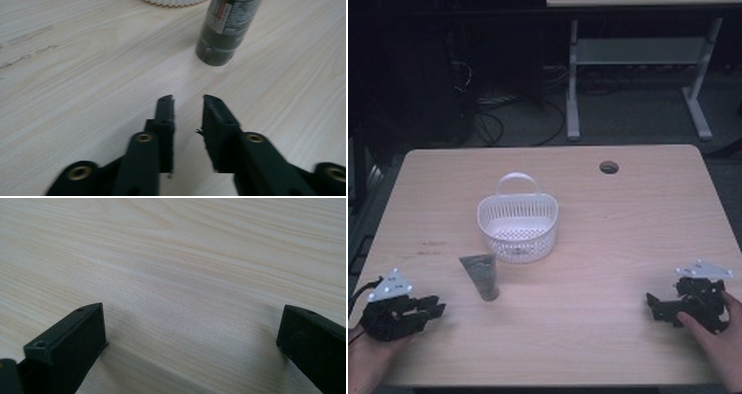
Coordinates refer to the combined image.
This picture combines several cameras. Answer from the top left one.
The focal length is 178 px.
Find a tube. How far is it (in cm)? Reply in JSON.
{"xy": [225, 28], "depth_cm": 13.6}
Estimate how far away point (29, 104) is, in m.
0.136
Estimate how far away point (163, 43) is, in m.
0.181
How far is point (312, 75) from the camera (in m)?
0.183
